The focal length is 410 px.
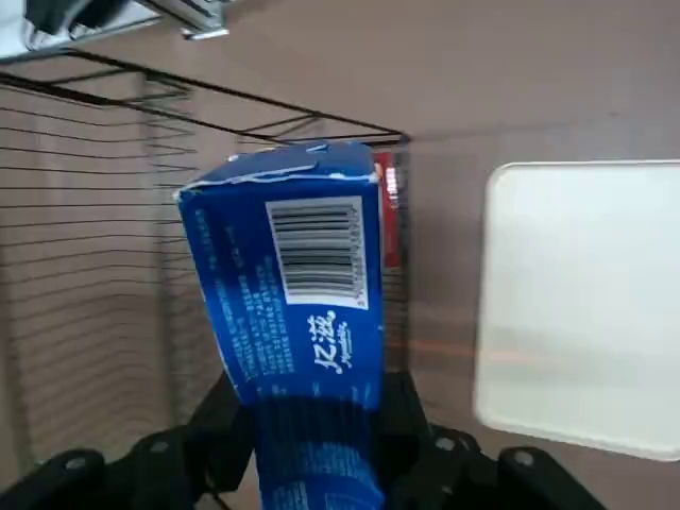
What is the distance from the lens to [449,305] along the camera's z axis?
59.7 centimetres

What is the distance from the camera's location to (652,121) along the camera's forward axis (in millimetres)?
483

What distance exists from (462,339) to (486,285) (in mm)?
88

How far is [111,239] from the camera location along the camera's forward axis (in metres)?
0.815

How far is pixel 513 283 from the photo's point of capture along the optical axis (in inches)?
22.11

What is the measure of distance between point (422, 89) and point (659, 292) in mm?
400

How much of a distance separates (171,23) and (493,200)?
604mm

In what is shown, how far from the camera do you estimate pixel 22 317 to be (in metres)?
0.948

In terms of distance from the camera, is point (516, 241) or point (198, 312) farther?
point (198, 312)

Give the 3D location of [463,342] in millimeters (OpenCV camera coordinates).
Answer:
(175, 122, 598)

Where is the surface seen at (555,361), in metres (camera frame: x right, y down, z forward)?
(0.289, 0.140, 0.557)

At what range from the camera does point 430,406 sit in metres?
0.628

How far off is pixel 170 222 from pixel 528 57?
633 millimetres

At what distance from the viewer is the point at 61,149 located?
829mm

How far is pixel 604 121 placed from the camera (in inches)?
19.65

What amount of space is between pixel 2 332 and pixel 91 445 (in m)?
0.358

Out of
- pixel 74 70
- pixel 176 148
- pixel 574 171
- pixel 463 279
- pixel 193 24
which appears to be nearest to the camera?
pixel 574 171

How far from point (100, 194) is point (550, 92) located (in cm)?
80.4

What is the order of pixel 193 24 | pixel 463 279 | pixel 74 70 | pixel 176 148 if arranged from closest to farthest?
pixel 463 279 < pixel 193 24 < pixel 176 148 < pixel 74 70

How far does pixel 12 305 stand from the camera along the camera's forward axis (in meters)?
0.957

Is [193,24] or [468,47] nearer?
[468,47]

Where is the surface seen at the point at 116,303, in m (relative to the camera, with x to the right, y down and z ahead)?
(-0.463, 0.090, 0.834)
